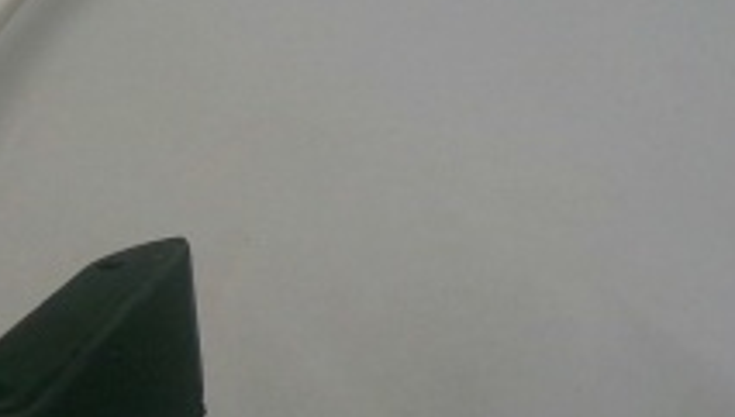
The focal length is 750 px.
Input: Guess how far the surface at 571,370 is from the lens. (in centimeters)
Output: about 15.2 cm
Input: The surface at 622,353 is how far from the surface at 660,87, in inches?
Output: about 3.9 in
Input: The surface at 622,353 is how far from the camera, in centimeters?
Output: about 15.4 cm
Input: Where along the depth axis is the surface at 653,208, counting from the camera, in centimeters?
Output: about 18.4 cm
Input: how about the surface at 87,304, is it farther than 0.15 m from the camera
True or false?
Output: false
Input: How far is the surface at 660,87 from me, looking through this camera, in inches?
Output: about 8.7 in
